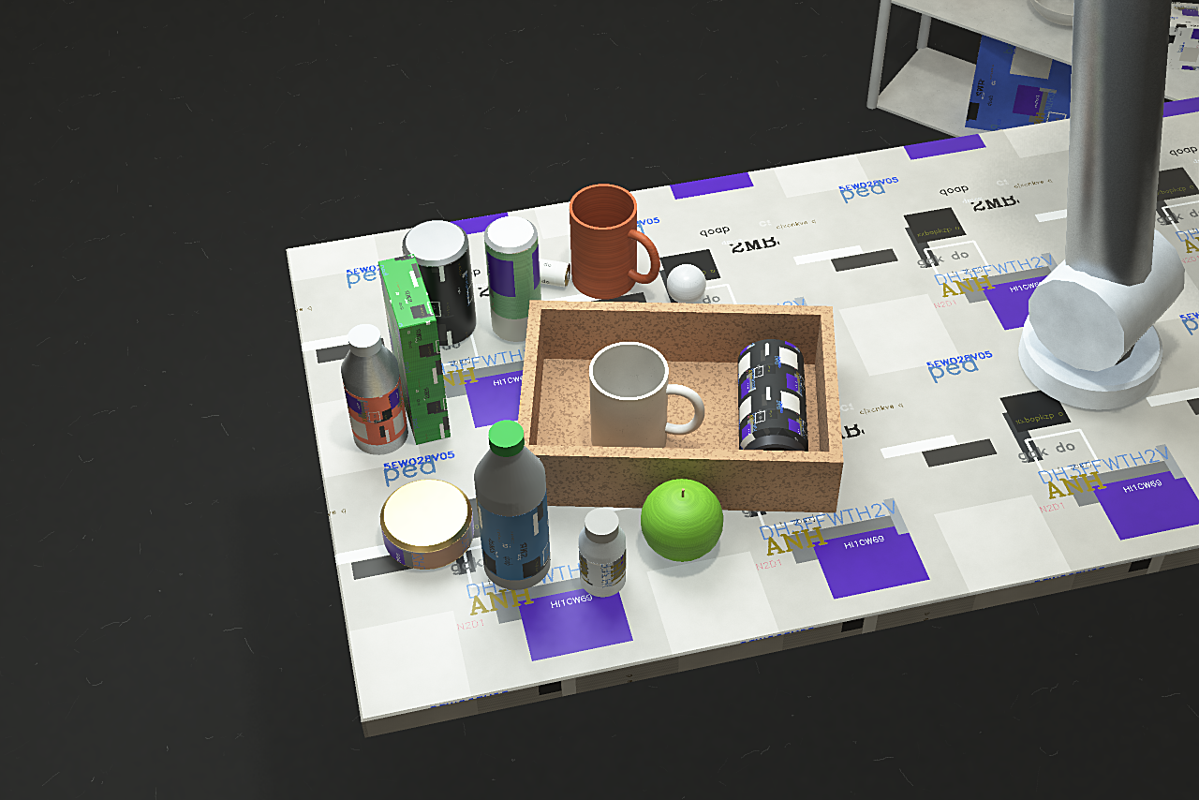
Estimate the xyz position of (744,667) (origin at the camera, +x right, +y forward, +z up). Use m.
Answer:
(0.189, 2.187, -0.350)

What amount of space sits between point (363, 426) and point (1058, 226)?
796 millimetres

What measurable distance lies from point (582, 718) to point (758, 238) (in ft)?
2.265

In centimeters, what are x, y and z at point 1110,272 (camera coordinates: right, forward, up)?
(47.7, 156.1, 11.9)

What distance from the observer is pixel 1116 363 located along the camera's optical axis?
1648 millimetres

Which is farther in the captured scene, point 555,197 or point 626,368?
point 555,197

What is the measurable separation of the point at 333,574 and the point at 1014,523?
1.057 meters

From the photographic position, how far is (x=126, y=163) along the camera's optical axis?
2.878 m

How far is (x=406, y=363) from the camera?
1551 millimetres

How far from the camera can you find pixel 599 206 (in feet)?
5.774

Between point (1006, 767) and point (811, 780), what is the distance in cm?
24.5

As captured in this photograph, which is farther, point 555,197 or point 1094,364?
point 555,197

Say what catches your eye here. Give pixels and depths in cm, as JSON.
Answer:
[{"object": "can", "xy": [427, 524], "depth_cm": 153.0}]

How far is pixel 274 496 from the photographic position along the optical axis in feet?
7.836

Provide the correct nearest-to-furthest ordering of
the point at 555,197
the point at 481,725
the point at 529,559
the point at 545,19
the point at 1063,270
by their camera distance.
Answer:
the point at 529,559 → the point at 1063,270 → the point at 481,725 → the point at 555,197 → the point at 545,19

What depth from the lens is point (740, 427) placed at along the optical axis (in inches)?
62.59

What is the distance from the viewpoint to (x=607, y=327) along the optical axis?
1.671m

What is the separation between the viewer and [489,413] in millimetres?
1665
